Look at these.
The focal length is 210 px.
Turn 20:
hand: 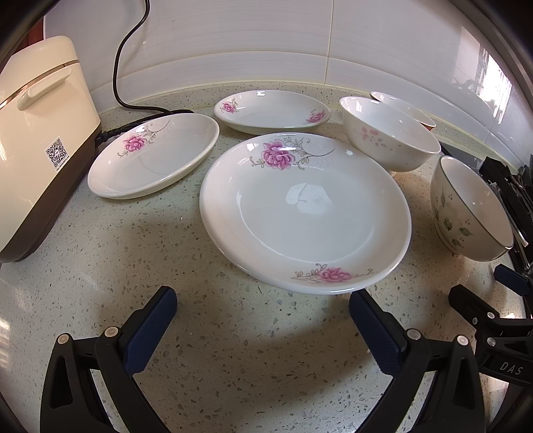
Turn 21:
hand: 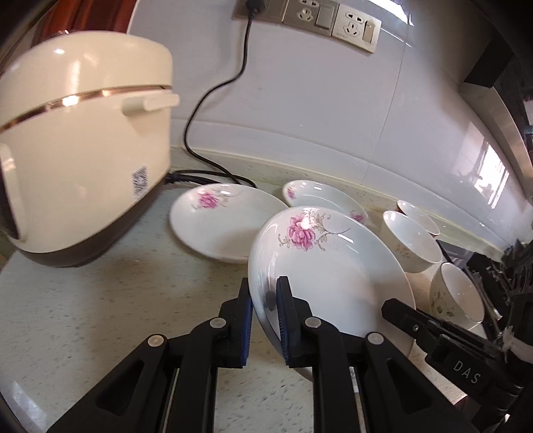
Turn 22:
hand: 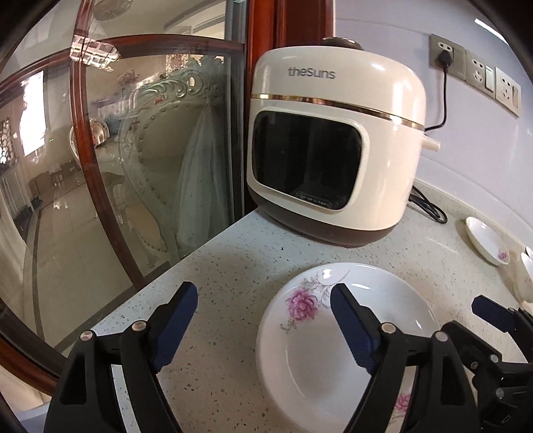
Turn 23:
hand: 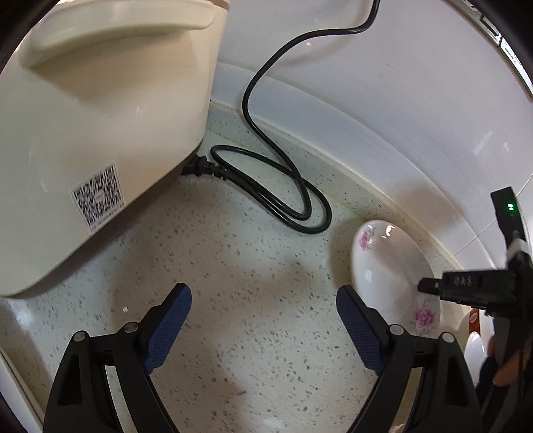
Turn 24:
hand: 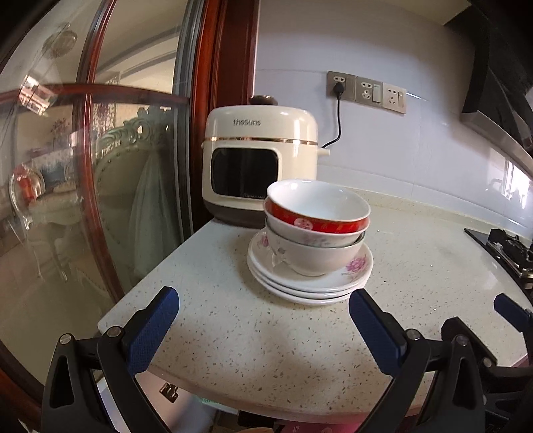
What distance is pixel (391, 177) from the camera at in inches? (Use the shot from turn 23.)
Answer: 7.5 inches
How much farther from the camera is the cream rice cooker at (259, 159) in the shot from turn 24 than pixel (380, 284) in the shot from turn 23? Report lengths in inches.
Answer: 4.4 inches
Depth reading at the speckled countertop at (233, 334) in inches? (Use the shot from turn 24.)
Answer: 6.4 inches
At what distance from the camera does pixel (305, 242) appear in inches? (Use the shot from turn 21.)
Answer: 6.7 inches
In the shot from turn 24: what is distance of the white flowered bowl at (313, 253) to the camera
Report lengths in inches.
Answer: 6.7 inches
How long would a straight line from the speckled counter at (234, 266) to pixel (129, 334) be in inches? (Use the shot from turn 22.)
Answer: 5.6 inches
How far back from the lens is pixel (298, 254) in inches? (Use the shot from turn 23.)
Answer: 6.6 inches
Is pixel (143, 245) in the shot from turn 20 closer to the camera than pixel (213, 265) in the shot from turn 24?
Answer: Yes
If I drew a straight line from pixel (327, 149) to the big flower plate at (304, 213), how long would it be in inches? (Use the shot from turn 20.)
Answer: 2.8 inches
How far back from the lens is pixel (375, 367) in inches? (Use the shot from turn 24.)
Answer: 4.8 inches
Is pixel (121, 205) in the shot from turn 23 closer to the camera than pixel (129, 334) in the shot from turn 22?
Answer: No
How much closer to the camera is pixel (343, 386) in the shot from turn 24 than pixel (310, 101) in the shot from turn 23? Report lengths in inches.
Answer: 2.6 inches
